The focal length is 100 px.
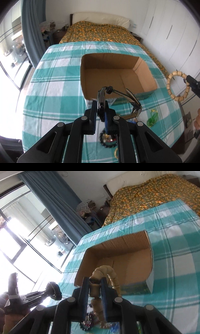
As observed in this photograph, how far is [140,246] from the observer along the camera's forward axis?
0.385m

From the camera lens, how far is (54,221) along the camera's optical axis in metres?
2.528

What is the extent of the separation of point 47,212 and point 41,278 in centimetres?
200.1

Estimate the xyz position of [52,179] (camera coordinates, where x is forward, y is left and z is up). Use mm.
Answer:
(1818, 1121, 1791)

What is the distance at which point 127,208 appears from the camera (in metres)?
1.560

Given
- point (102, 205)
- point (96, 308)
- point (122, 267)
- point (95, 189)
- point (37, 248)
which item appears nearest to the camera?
point (96, 308)

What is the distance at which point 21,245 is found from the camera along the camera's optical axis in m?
2.445

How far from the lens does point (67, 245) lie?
2.813 meters

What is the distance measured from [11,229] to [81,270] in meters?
3.125

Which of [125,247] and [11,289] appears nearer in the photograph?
[11,289]

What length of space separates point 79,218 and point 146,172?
5.765ft

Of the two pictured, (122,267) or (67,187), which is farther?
(67,187)

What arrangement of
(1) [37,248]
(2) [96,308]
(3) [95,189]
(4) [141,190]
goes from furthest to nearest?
(1) [37,248] > (3) [95,189] > (4) [141,190] > (2) [96,308]

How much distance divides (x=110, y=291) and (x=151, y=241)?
373mm

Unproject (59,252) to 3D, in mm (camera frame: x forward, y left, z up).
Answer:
(3197, 1360, -8)

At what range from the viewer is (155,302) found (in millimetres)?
231

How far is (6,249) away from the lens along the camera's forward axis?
2.026m

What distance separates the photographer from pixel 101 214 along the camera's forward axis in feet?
8.130

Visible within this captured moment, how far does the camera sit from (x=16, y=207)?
217.6 centimetres

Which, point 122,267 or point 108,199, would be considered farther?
point 108,199

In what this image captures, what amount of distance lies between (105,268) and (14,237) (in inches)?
132.32

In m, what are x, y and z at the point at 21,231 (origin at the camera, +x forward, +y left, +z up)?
(2.374, 2.387, 0.647)

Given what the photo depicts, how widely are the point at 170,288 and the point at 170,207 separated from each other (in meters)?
0.483
